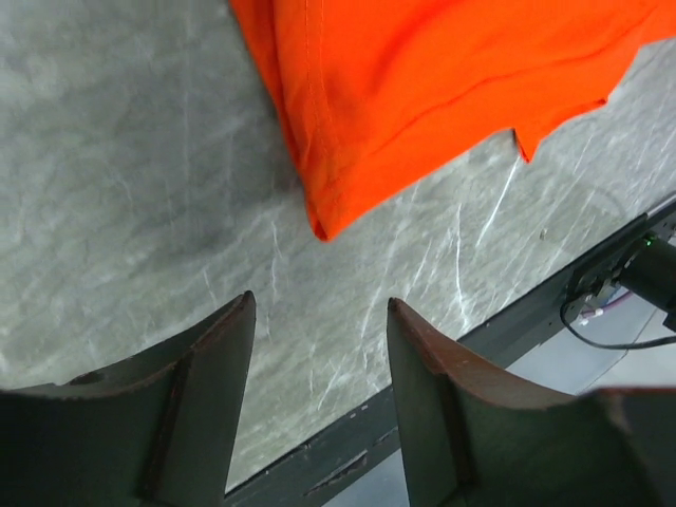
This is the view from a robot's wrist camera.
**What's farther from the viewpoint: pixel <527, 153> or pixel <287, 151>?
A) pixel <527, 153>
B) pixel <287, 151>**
A) pixel <527, 153>

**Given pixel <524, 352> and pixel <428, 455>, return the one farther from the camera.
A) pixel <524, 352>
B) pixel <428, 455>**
A) pixel <524, 352>

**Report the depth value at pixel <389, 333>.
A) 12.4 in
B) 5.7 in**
B) 5.7 in

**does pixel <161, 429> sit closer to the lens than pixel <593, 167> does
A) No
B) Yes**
B) Yes

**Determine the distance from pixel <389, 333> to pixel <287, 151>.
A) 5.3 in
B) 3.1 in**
B) 3.1 in

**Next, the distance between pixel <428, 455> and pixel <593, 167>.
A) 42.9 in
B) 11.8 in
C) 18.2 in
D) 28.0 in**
B) 11.8 in

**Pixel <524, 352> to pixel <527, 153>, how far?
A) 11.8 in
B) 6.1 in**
A) 11.8 in

